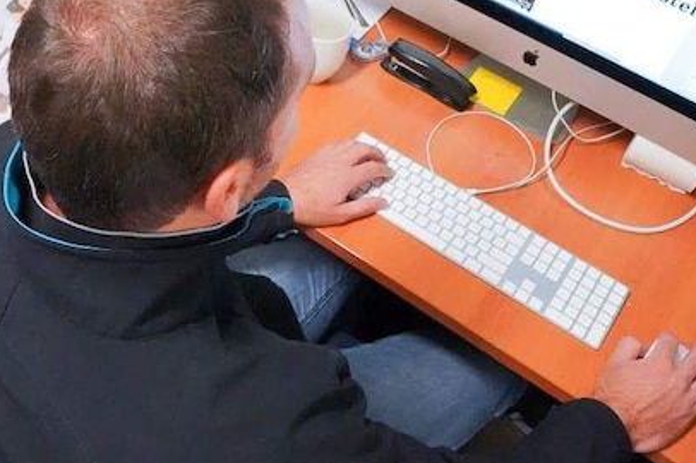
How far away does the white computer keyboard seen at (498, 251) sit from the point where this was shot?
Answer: 131.6 centimeters
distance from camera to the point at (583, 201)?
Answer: 139.7 centimeters
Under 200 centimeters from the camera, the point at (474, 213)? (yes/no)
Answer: Yes
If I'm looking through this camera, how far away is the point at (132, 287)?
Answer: 95.9 centimeters
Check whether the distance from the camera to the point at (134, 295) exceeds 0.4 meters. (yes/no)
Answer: Yes
